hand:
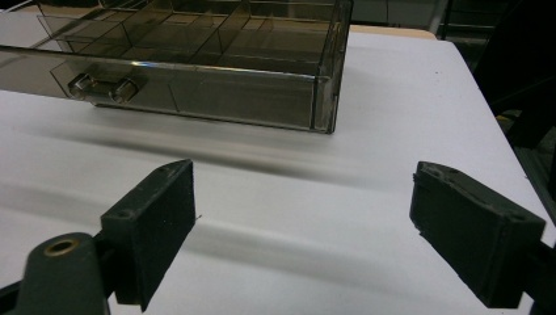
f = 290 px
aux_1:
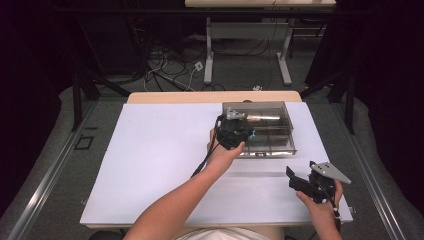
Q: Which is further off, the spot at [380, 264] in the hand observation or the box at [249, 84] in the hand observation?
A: The spot at [380, 264] in the hand observation is farther.
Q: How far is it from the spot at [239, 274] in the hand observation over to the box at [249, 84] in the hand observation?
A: Approximately 4.0 in.
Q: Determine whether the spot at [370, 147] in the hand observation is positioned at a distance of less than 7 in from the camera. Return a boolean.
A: false
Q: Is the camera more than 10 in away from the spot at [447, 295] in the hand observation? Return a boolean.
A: false
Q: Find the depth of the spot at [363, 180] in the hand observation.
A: About 8.2 in.
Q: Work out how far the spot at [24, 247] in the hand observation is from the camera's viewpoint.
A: 6.8 in or so.
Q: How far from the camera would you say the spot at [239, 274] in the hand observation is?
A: Around 6.2 in.
